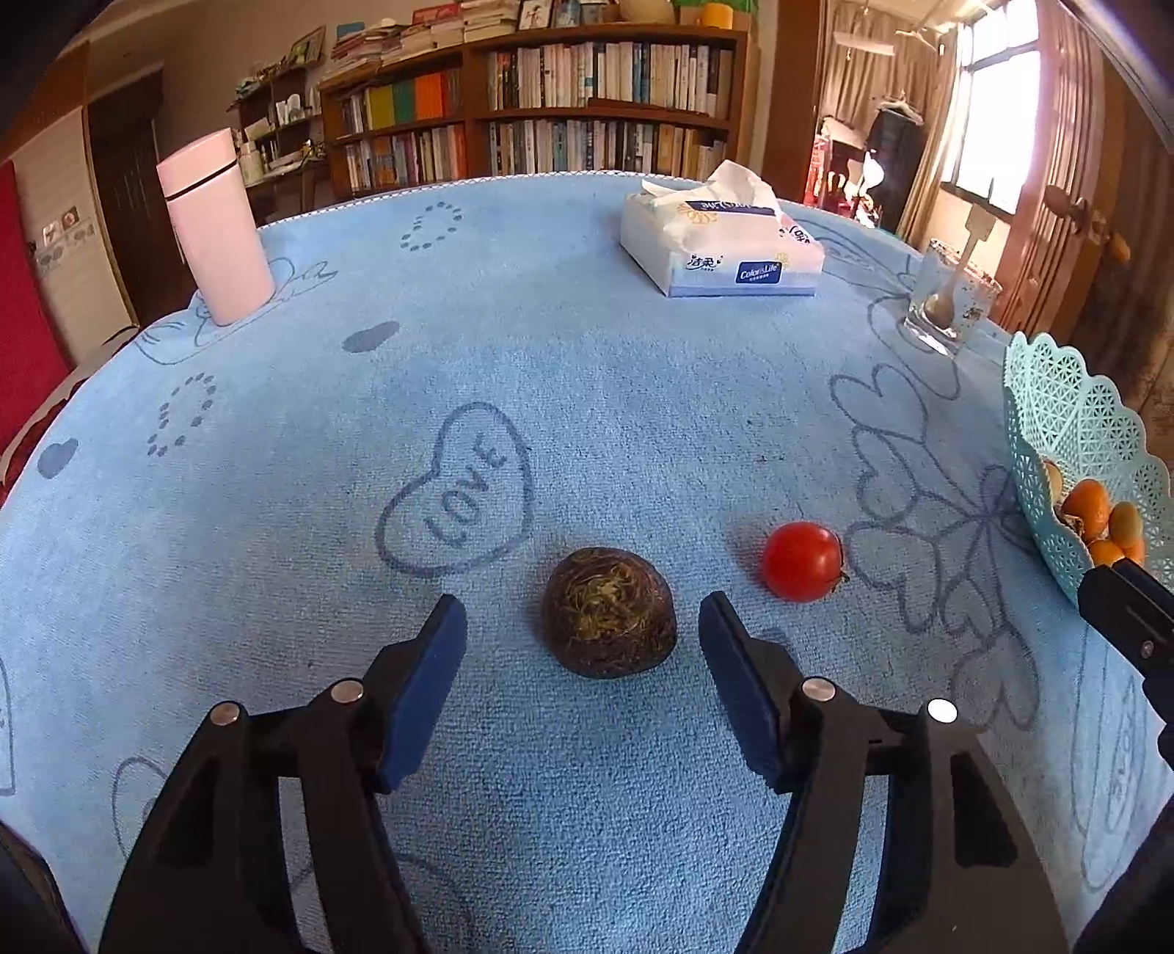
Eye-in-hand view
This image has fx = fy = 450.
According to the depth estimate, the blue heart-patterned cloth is 7.8 inches from the camera.
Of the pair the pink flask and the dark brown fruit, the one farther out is the pink flask.
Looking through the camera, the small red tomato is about 5.0 inches away.
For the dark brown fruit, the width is 1.4 inches.
